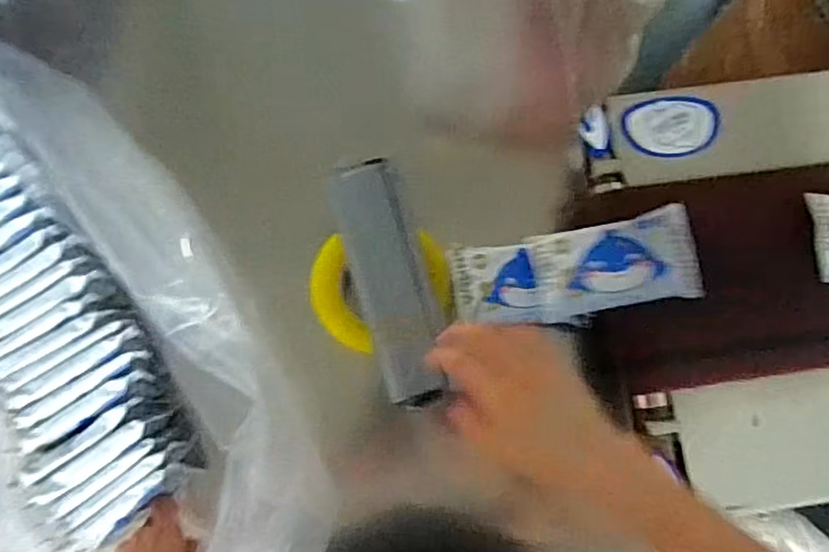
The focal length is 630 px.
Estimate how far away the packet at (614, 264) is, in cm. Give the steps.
Edges: (530, 293), (698, 260)
Actual span ≈ 16.4 cm
Apparent span = sqrt((698 - 530)^2 + (293 - 260)^2) = 171 px
Depth = focal length * actual span / apparent span = 630 * 16.4 / 171 = 60.4 cm
